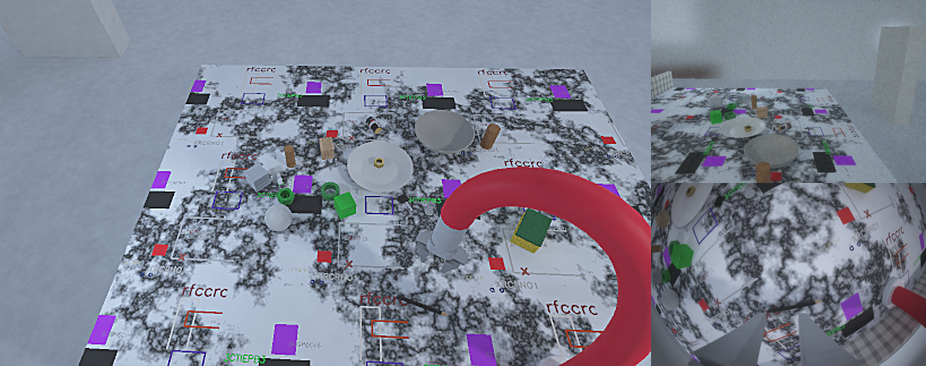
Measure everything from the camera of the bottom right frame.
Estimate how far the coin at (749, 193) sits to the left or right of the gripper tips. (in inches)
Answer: 2.8 inches to the left
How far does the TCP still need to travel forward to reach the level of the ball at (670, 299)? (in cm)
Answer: 5.9 centimetres
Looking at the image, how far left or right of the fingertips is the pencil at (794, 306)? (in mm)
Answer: 15 millimetres to the right
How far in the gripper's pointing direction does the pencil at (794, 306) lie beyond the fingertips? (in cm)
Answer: 9.8 centimetres
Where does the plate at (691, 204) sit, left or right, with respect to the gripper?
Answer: left
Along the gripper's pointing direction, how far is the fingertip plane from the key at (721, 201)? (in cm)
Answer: 9.8 centimetres
